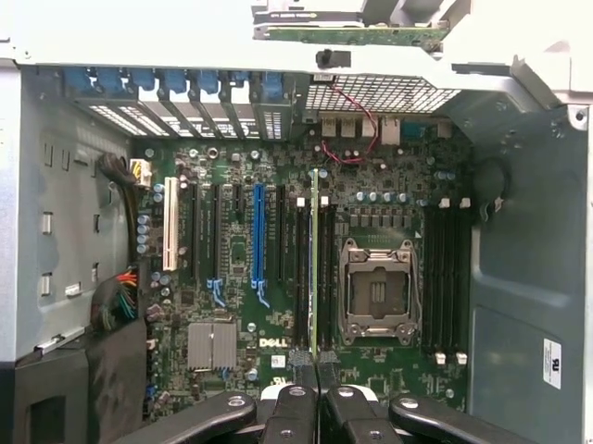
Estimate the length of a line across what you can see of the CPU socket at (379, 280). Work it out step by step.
True span ≈ 8.4 cm
Endpoints: (378, 336), (380, 249)
Span in pixels = sqrt((380 - 378)^2 + (336 - 249)^2) = 87 px
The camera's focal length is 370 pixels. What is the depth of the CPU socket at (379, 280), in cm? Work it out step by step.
Depth = focal length * true span / span in pixels = 370 * 8.4 / 87 = 35.7 cm
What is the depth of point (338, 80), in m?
0.247
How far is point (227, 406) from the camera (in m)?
0.085
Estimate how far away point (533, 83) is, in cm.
21.7
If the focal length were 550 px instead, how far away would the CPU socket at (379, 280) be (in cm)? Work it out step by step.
Depth = focal length * true span / span in pixels = 550 * 8.4 / 87 = 53.1 cm
